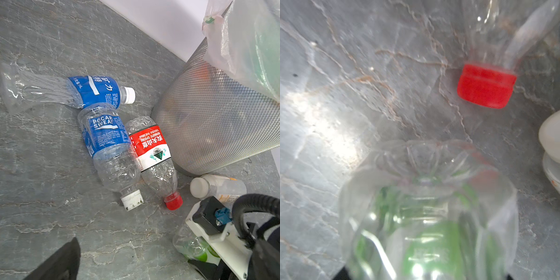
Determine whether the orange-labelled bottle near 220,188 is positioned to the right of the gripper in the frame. yes
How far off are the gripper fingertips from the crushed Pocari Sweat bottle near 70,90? Close to 27.4 centimeters.
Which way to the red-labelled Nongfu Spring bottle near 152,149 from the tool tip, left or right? The answer is left.
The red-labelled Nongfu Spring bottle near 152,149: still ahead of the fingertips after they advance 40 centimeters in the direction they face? no
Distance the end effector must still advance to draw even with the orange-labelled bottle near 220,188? Still 24.6 centimeters.
